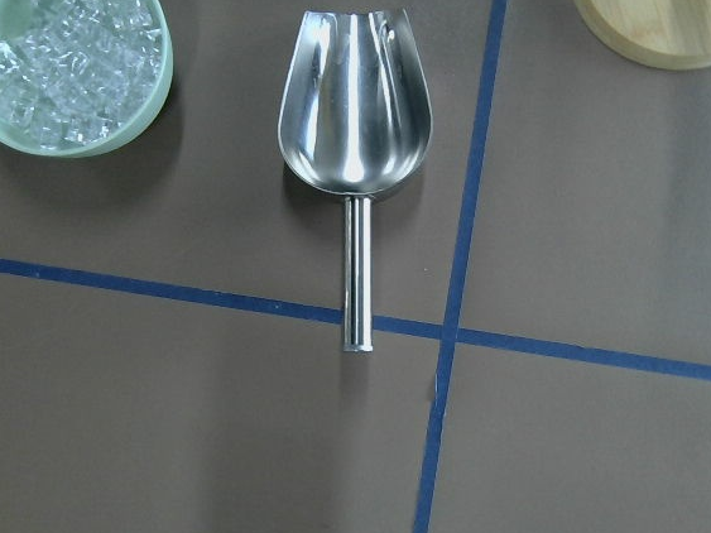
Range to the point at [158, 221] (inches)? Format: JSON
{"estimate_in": 16.2}

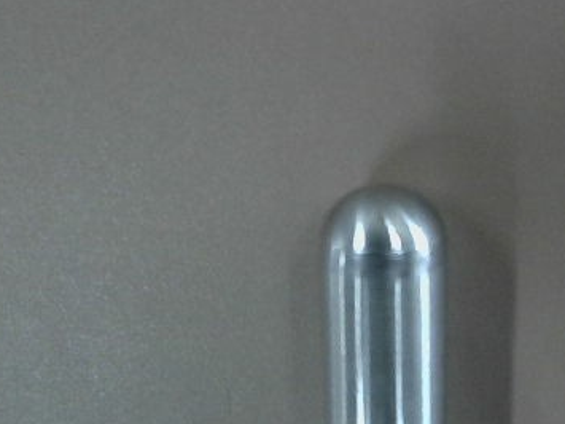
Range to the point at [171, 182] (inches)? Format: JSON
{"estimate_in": 6.5}

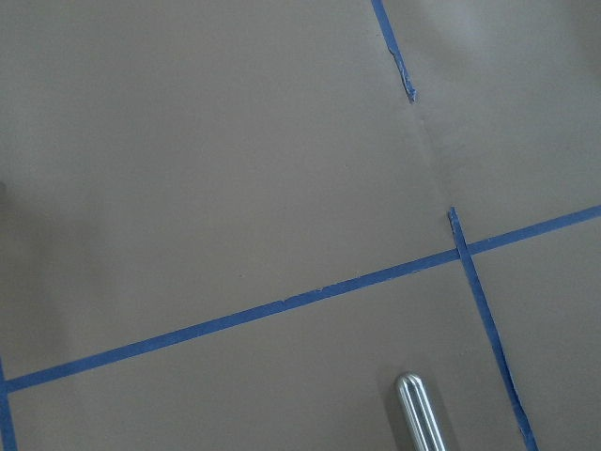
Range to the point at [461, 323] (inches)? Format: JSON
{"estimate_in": 14.9}

